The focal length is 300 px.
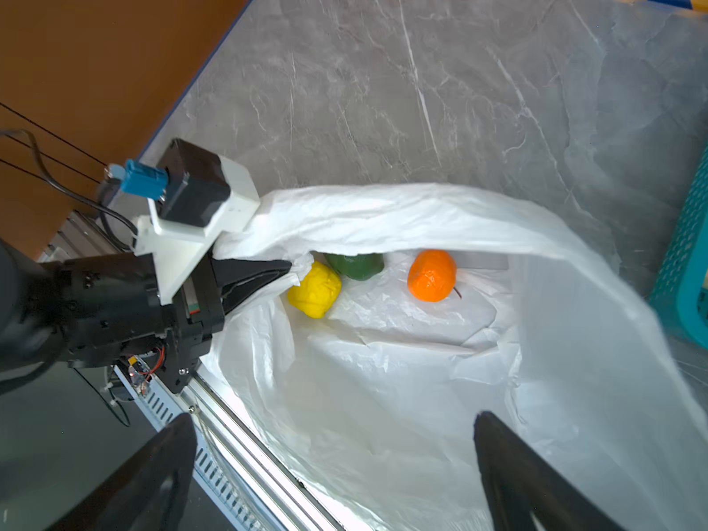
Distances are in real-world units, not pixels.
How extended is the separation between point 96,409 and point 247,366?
368 mm

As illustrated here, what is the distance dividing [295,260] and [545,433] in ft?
1.040

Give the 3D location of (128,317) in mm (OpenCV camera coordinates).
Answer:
(-153, 33, 193)

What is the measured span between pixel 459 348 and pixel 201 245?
12.54 inches

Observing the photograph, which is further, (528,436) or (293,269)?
(528,436)

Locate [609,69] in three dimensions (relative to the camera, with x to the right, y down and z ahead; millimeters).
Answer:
(347, -251, 426)

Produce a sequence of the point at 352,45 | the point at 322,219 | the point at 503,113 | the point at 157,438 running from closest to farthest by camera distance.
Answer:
the point at 157,438
the point at 322,219
the point at 503,113
the point at 352,45

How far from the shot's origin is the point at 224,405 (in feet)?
1.367

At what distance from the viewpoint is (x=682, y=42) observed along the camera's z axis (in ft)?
1.366

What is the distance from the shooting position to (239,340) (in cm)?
27.4

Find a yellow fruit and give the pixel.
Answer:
(314, 289)

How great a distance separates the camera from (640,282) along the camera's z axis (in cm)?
36.0

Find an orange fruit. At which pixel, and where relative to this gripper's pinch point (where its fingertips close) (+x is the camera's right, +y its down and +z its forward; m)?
(431, 275), offset (0.096, -0.039, 0.266)

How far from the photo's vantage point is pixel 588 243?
1.242 ft

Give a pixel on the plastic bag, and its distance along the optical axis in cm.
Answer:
[379, 368], 38.7 cm

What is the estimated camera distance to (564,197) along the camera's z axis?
39.7 cm

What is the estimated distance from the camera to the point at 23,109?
42.7cm

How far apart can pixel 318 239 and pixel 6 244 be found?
0.165 meters

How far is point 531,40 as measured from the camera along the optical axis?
18.03 inches

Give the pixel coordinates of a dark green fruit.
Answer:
[356, 263]

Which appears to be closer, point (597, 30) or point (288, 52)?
point (597, 30)
